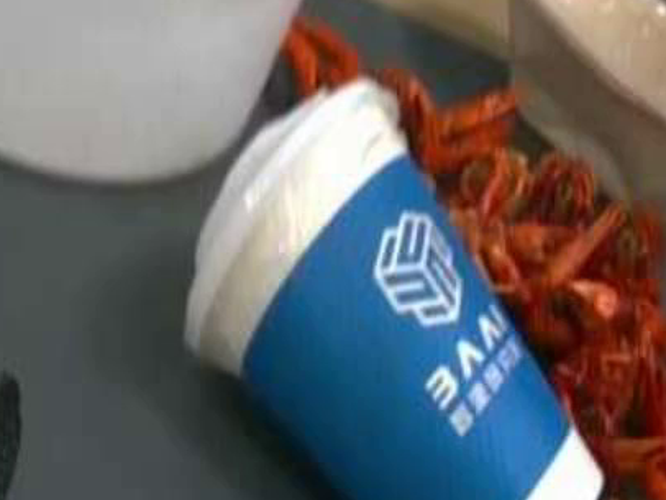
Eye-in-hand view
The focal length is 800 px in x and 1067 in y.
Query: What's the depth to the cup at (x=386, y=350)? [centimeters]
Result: approximately 22.0 centimeters
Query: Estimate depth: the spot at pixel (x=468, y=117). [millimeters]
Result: approximately 445 millimeters
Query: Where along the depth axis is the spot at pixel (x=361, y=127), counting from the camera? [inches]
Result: approximately 9.3 inches
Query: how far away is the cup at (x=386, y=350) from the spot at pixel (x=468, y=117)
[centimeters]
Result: approximately 24.5 centimeters
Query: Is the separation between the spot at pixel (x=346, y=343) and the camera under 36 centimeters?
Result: yes
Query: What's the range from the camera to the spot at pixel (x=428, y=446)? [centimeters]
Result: approximately 21.8 centimeters
